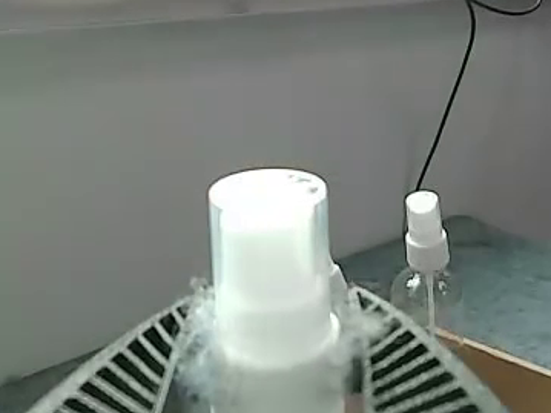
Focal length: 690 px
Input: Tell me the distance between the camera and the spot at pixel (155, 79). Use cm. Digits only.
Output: 52.4
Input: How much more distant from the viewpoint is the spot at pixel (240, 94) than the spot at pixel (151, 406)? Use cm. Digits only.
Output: 47.4
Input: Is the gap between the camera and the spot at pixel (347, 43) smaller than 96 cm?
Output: yes
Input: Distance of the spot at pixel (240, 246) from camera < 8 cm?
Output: no
